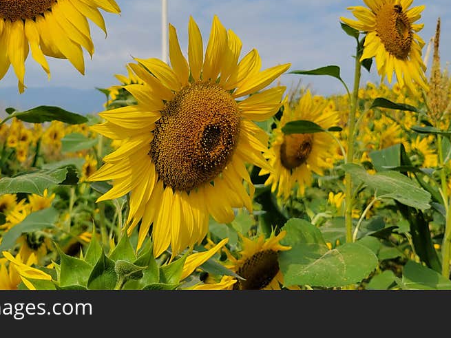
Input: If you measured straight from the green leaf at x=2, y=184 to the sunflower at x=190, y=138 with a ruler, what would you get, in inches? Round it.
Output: 7
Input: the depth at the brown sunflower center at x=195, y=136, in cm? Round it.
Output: 74
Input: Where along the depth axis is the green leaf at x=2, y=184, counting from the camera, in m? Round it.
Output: 0.72
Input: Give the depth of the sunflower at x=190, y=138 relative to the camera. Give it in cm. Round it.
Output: 74
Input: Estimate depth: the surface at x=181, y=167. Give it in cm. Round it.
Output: 76
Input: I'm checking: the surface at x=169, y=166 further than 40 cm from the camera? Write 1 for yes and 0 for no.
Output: 1
